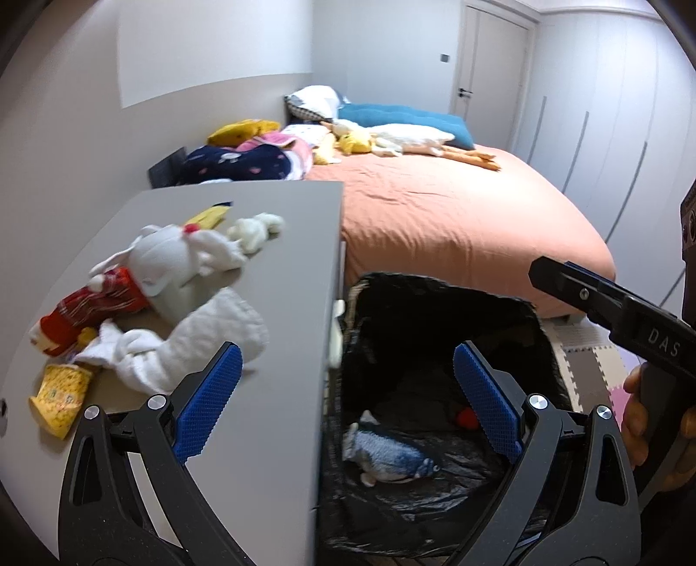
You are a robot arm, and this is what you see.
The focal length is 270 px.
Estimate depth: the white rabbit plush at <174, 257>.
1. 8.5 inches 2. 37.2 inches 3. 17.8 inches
1

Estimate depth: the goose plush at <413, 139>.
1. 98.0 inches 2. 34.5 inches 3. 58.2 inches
3

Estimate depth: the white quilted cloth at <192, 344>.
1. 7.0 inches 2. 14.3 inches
1

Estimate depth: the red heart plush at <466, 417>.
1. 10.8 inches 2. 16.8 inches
2

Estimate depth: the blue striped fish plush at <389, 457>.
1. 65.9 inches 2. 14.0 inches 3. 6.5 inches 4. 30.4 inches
2

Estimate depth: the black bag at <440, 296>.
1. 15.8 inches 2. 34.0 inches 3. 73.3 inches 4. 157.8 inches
1

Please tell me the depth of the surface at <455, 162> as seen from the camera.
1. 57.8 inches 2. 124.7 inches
1

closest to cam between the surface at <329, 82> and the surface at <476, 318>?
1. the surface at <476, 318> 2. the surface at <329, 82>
1

